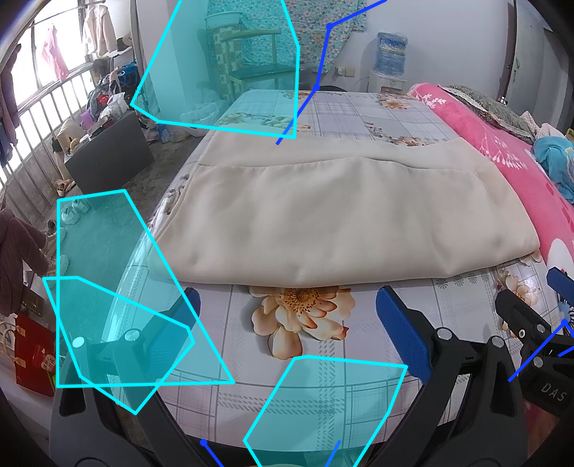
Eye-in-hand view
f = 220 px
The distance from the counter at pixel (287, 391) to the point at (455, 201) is 27.6 centimetres.
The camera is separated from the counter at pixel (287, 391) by 13.7 centimetres.
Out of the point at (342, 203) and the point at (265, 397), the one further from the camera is the point at (342, 203).
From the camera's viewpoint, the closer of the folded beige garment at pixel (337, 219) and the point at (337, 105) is the folded beige garment at pixel (337, 219).
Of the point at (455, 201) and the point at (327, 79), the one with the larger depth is the point at (327, 79).
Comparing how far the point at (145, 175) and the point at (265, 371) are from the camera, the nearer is the point at (265, 371).
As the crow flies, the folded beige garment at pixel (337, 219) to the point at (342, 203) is 1.9 centimetres.
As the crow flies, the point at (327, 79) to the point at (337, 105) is 153.5 centimetres.
